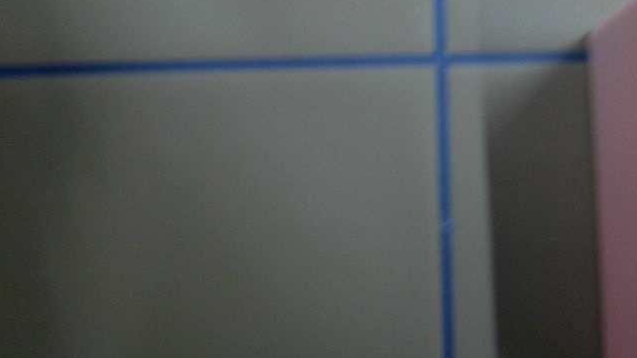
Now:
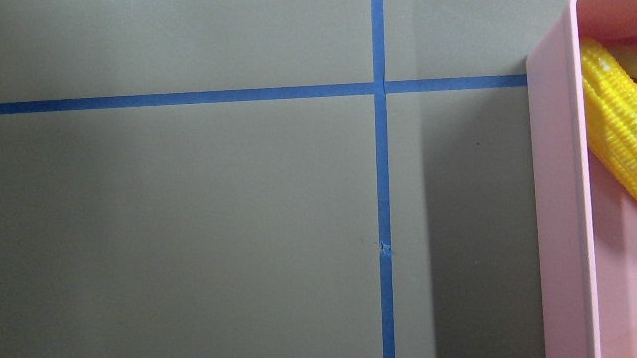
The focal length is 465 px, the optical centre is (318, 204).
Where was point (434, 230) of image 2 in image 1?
[494, 206]
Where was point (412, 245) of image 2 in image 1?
[472, 221]
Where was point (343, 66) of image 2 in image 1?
[403, 37]
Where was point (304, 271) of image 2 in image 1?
[362, 249]
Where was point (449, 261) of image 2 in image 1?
[508, 237]
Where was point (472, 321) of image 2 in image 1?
[530, 296]
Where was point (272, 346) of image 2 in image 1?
[329, 325]
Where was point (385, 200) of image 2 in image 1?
[445, 176]
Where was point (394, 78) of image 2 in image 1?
[455, 51]
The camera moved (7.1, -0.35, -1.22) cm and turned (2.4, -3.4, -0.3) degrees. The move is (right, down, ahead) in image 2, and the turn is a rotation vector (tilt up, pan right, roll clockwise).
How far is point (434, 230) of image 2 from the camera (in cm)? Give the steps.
Same point in image 1: (494, 206)
Lens distortion: small
With the camera's turn undone = (494, 206) rotated by (-2.4, 3.4, 0.3) degrees = (526, 227)
Disparity in x = 526 - 434 = 92 px
Pixels from centre = 526 - 318 = 208 px
Depth = (focal length · move right - pixels from centre · move ahead) / disparity = (465 · 7.1 - 208 · (-1.22)) / 92 = (3301.5 - (-253.76)) / 92 = 3555.26 / 92 = 38.6 cm
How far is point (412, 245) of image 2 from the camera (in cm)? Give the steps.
Same point in image 1: (472, 221)
Lens distortion: small
With the camera's turn undone = (472, 221) rotated by (-2.4, 3.4, 0.3) degrees = (504, 242)
Disparity in x = 504 - 412 = 92 px
Pixels from centre = 504 - 318 = 186 px
Depth = (focal length · move right - pixels from centre · move ahead) / disparity = (465 · 7.1 - 186 · (-1.22)) / 92 = (3301.5 - (-226.92)) / 92 = 3528.42 / 92 = 38.4 cm
